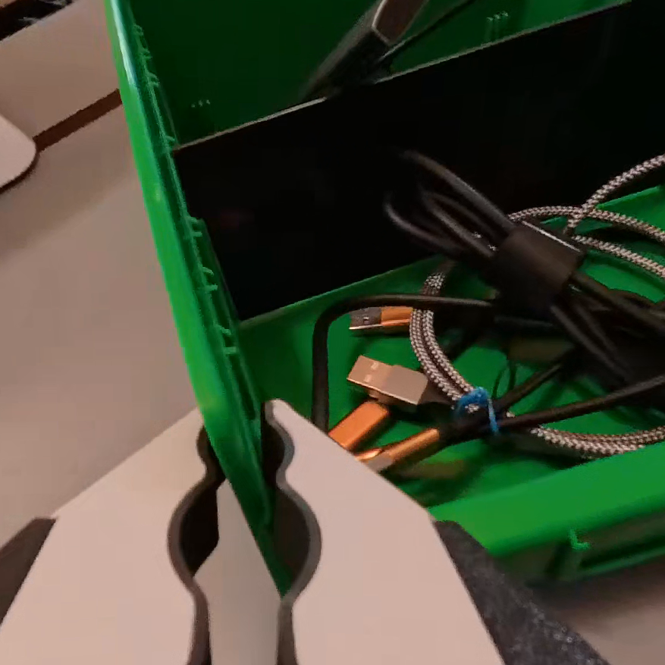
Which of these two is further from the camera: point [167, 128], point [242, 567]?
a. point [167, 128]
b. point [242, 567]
a. point [167, 128]
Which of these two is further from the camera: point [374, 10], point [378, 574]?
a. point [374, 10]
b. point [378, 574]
a. point [374, 10]
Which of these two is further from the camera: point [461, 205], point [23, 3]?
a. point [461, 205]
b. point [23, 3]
b. point [23, 3]
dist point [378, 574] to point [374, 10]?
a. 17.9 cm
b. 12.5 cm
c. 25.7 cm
a. 17.9 cm
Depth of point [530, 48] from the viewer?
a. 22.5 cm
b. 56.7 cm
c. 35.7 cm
a. 22.5 cm
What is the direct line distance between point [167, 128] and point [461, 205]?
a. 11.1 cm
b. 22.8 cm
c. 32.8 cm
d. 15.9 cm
a. 11.1 cm
